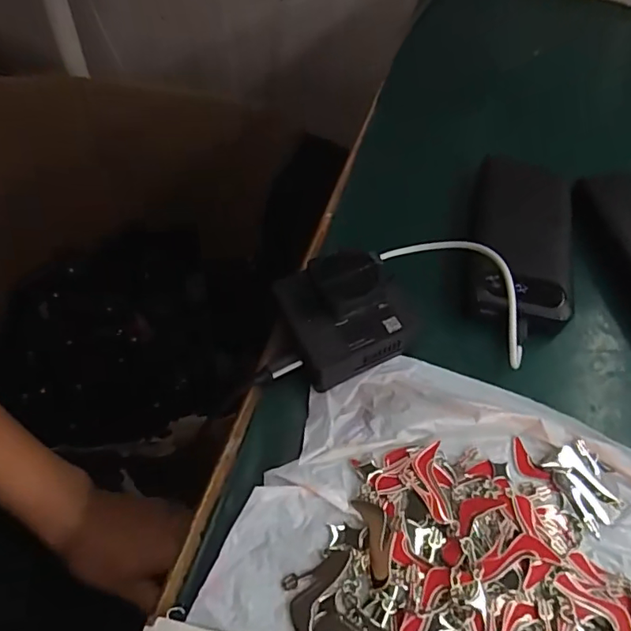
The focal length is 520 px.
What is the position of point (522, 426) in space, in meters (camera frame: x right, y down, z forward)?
(0.127, 0.068, 0.311)

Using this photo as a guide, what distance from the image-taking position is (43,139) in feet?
3.001

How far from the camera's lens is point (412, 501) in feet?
0.955

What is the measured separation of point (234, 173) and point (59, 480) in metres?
0.666

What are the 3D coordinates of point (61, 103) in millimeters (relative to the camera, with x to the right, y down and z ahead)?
(-413, -347, 868)

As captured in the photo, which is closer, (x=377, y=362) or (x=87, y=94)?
(x=377, y=362)

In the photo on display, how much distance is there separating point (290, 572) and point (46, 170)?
0.911m

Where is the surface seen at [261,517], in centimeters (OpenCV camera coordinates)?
(-2.9, 11.1, 28.6)

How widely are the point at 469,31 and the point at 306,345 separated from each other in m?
0.518

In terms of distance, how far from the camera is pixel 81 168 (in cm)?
94.6

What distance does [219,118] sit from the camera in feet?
2.812

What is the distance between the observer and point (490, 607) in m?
0.257

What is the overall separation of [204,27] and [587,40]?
664 millimetres

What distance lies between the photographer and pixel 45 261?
103.7cm

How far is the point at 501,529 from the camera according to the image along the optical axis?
278mm

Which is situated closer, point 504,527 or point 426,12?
point 504,527

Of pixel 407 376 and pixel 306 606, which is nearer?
pixel 306 606

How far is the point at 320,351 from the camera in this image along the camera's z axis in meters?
0.309

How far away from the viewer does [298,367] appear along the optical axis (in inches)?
12.91

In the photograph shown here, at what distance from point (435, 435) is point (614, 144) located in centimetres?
62.5

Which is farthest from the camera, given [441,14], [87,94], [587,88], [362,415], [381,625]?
[87,94]

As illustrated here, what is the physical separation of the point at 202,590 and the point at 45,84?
86.5 cm

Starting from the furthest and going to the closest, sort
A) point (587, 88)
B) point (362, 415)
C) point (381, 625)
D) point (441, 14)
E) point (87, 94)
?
point (87, 94), point (587, 88), point (441, 14), point (362, 415), point (381, 625)
